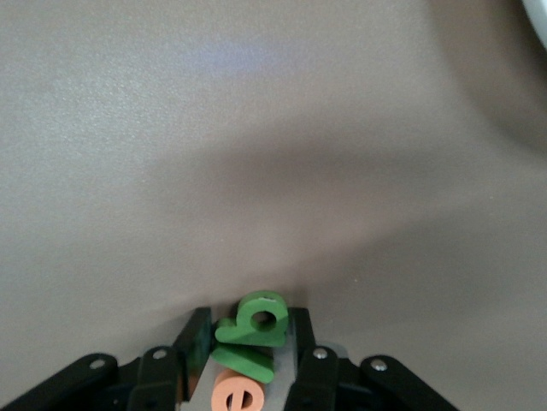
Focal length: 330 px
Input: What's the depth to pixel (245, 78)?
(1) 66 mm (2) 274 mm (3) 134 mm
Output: 3
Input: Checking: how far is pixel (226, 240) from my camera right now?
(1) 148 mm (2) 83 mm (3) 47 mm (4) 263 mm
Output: 1
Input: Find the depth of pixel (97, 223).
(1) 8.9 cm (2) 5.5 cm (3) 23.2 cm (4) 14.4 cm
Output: 4
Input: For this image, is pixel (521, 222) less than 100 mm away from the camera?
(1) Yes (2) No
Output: 2
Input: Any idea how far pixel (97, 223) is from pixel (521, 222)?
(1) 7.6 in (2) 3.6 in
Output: 1
